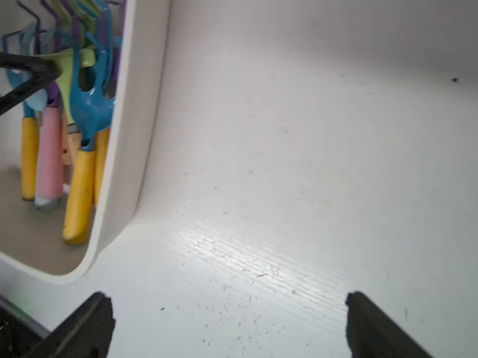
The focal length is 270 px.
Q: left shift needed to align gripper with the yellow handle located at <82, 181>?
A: yes
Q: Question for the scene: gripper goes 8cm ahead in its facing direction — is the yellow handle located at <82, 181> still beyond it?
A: yes
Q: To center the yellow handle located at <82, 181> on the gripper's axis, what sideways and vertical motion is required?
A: left by 15.2cm / down by 6.3cm
